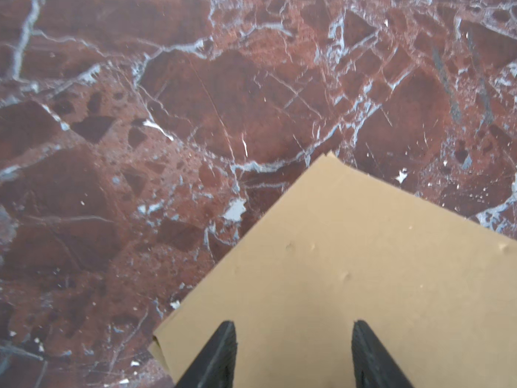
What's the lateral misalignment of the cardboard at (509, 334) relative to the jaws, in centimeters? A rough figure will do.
Roughly 10 cm to the right for the cardboard at (509, 334).
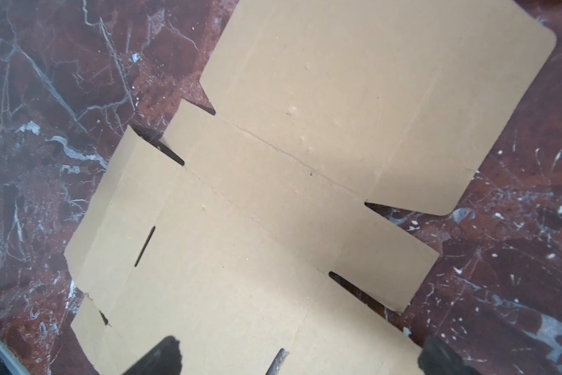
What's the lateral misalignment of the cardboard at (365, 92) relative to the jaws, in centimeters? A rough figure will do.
Roughly 5 cm to the right for the cardboard at (365, 92).
